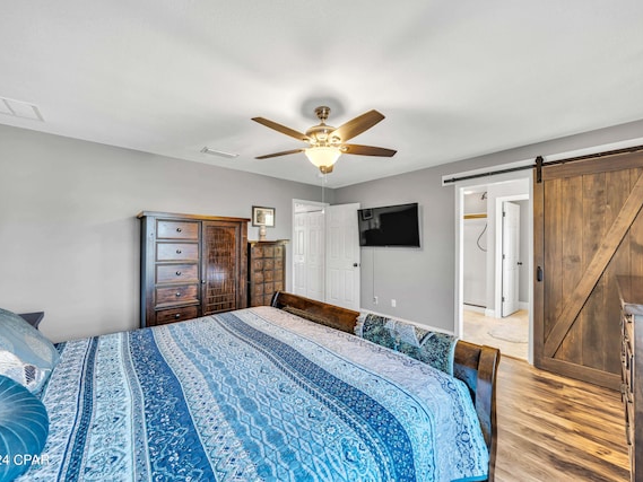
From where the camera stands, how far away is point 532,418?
7.01 feet

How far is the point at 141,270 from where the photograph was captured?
324 cm

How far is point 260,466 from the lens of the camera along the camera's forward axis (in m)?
0.83

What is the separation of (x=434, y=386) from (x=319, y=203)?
14.3 feet

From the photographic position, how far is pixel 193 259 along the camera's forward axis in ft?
10.9

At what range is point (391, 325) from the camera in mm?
1788

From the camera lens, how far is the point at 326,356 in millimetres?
1604

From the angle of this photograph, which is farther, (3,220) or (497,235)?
(497,235)

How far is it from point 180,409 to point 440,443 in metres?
1.07

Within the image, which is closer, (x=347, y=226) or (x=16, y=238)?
(x=16, y=238)

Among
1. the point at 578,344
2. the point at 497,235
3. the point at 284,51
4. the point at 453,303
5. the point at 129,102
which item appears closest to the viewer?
the point at 284,51

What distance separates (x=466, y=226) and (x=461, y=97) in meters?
4.05

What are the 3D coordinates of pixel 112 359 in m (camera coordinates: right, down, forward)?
(-1.18, 0.67, 1.65)

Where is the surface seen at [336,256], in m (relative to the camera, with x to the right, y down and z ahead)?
(0.30, 0.30, 5.39)

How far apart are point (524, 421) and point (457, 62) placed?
258cm

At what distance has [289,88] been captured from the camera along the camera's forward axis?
6.65 ft

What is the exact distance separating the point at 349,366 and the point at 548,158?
122 inches

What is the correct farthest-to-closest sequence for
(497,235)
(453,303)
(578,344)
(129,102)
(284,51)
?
(497,235) → (453,303) → (578,344) → (129,102) → (284,51)

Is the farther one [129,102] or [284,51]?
[129,102]

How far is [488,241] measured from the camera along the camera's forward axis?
4994 mm

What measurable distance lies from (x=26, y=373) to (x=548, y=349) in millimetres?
4062

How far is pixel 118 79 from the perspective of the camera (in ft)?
6.52

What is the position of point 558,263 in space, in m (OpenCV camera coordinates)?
(2.46, 0.23, 2.86)
